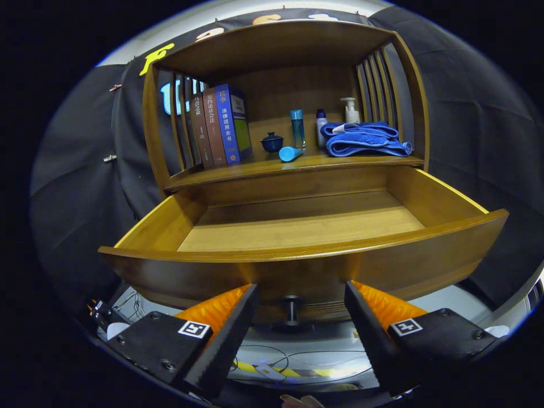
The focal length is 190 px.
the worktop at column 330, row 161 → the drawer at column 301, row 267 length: 26.1 centimetres
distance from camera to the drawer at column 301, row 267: 12.3 centimetres
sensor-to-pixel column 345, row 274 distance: 12.2 centimetres
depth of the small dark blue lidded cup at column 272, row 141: 53.3 centimetres
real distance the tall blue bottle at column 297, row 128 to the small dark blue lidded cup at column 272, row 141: 8.8 centimetres
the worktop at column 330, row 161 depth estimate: 32.4 centimetres
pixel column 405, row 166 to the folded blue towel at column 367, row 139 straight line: 10.6 centimetres
